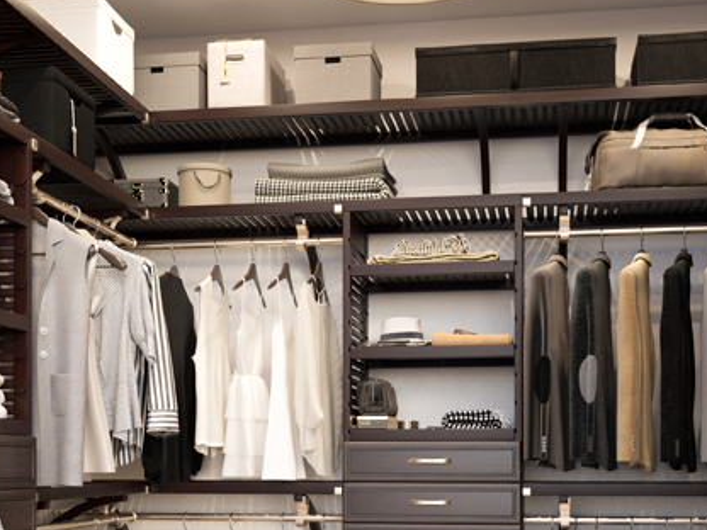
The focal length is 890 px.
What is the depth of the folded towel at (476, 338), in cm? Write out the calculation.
Endpoints: (431, 338), (512, 337)
Actual span ≈ 30.7 cm
Span in pixels = √((512 − 431)² + (338 − 337)²) = 81 px
Distance from the camera = focal length × actual span ÷ span in pixels = 890 × 30.7 ÷ 81 = 337.3 cm
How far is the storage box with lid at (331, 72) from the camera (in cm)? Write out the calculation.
Endpoints: (291, 75), (381, 70)
Actual span ≈ 35.9 cm
Span in pixels = √((381 − 291)² + (75 − 70)²) = 90 px
Distance from the camera = focal length × actual span ÷ span in pixels = 890 × 35.9 ÷ 90 = 355.0 cm
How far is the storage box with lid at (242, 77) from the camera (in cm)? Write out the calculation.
Endpoints: (207, 74), (283, 74)
Actual span ≈ 30.8 cm
Span in pixels = 283 − 207 = 76 px
Distance from the camera = focal length × actual span ÷ span in pixels = 890 × 30.8 ÷ 76 = 360.7 cm
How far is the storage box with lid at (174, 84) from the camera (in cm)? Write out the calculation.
Endpoints: (134, 80), (206, 80)
Actual span ≈ 28.9 cm
Span in pixels = 206 − 134 = 72 px
Distance from the camera = focal length × actual span ÷ span in pixels = 890 × 28.9 ÷ 72 = 357.2 cm
